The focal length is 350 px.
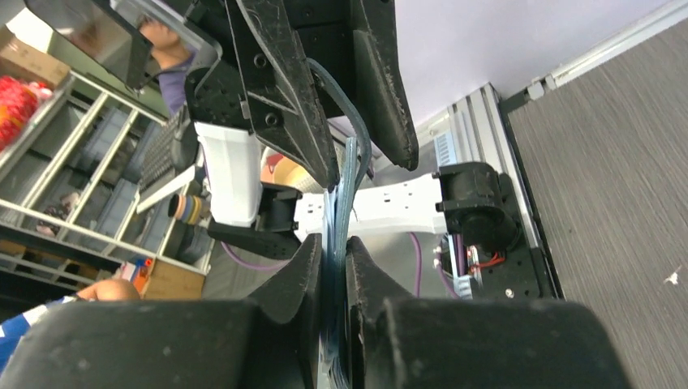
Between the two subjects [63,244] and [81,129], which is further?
[81,129]

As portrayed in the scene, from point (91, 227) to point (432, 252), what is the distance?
3588 millimetres

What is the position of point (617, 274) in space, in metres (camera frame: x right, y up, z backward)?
(0.304, -0.083, -0.381)

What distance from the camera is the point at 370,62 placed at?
0.507ft

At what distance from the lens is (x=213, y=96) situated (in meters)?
0.280

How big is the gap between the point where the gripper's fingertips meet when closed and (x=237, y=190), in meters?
0.276

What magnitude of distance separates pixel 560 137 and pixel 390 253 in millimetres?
327

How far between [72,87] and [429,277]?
418.8 centimetres

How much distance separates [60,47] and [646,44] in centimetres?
444.9

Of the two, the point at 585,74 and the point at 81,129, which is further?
the point at 81,129

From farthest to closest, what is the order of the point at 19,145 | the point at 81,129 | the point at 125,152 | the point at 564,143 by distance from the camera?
the point at 125,152 → the point at 81,129 → the point at 19,145 → the point at 564,143

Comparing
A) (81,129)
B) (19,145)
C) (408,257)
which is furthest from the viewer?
(81,129)

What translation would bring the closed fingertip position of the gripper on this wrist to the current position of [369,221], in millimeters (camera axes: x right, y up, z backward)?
(40, -11, -292)

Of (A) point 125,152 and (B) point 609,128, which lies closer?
(B) point 609,128

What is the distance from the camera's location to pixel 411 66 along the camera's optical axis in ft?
2.102

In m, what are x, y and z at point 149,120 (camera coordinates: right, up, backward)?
(-2.103, 0.870, -3.857)

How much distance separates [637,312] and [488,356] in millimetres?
447

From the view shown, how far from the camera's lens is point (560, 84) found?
557mm

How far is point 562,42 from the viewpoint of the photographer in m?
0.582

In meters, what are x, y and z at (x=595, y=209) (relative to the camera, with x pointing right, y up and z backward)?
(0.313, -0.013, -0.425)

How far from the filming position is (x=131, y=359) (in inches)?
1.21

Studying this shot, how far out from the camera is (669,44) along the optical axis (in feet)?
1.464

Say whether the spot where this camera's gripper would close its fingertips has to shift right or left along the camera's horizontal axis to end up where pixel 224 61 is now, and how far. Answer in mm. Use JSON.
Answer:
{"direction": "left", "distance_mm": 81}

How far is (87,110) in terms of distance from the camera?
11.636 feet

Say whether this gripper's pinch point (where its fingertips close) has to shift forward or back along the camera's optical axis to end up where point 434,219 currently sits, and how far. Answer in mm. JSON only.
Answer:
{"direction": "forward", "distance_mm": 264}

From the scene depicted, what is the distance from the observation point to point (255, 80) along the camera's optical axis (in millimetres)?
175

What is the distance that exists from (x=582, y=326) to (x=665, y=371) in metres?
0.426
